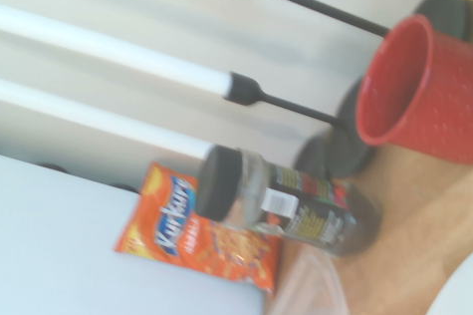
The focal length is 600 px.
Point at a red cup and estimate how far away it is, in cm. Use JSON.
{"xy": [440, 98], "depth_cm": 38.3}
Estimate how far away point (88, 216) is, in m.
0.765
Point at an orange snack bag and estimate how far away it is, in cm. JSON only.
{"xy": [165, 232], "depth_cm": 74.4}
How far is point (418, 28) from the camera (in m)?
0.409
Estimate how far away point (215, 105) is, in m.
0.724
